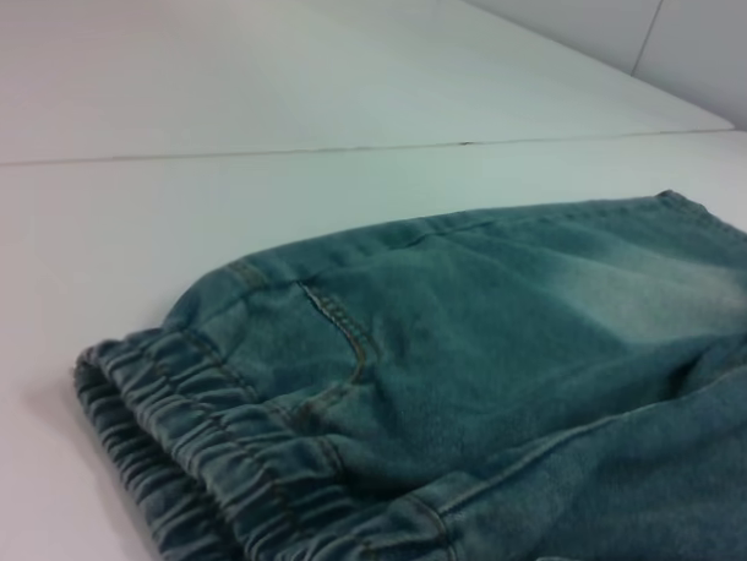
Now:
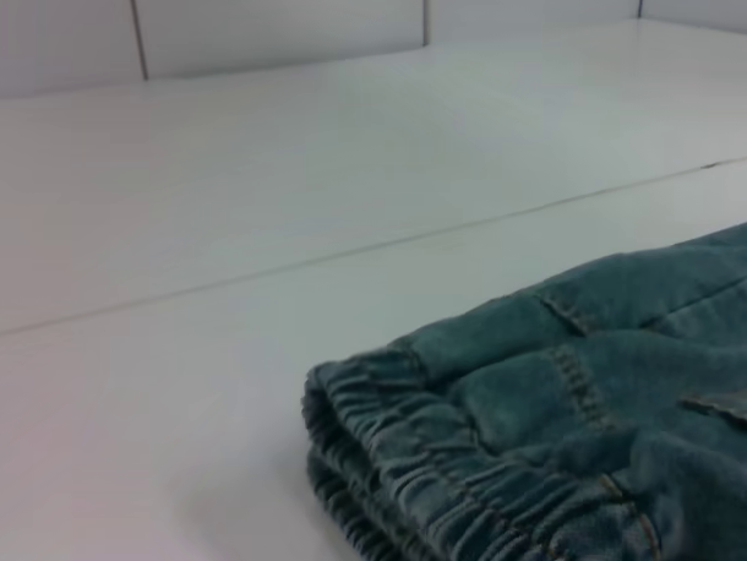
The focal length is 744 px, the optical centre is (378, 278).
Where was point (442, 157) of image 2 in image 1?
[223, 82]
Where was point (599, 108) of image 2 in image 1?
[386, 68]
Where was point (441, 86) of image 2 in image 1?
[238, 10]
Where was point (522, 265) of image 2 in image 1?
[278, 203]
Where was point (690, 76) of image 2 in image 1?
[472, 56]
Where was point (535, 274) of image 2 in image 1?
[289, 214]
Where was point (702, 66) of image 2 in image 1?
[485, 50]
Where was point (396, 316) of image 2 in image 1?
[138, 233]
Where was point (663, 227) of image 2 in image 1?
[414, 189]
